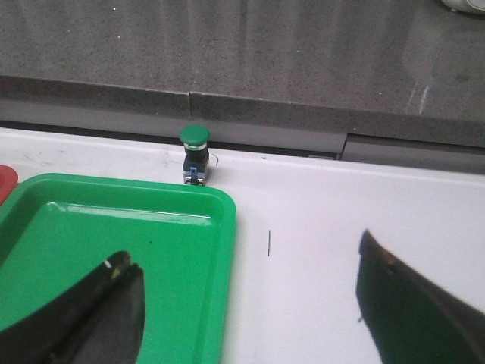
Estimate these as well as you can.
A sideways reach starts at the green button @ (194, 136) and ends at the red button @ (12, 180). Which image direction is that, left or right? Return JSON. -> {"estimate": "left"}
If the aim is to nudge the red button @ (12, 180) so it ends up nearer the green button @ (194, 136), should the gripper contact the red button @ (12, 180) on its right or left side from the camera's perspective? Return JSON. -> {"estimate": "left"}
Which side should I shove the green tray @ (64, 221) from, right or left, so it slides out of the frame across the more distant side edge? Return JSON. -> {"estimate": "left"}
